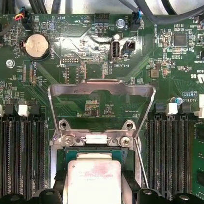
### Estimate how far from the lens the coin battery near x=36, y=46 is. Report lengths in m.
around 0.157 m

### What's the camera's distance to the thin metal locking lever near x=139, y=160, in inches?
around 6.5 in

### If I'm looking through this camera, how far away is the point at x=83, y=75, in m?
around 0.165 m

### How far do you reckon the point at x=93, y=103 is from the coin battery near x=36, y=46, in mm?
around 67 mm

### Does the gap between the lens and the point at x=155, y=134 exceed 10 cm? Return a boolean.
true

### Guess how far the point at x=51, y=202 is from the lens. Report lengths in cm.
around 9.6 cm

